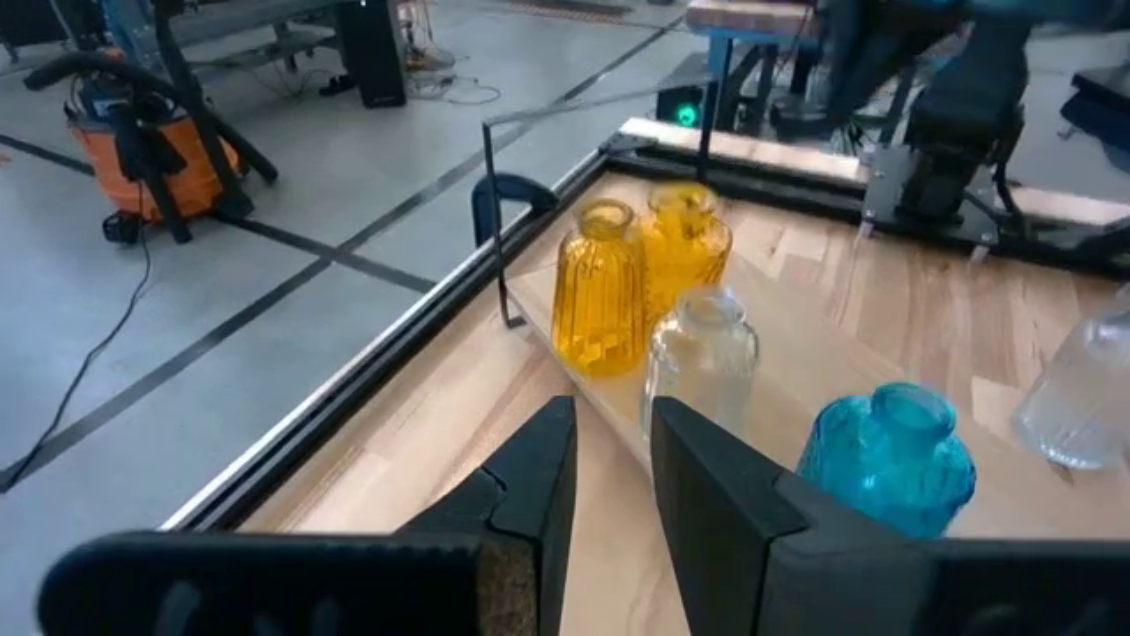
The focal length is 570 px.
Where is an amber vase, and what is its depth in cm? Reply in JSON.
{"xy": [597, 294], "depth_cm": 35.9}
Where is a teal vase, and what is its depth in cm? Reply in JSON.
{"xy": [885, 458], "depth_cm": 22.4}
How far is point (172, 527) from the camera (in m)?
0.34
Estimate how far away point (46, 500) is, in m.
1.33
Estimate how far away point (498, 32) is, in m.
4.57
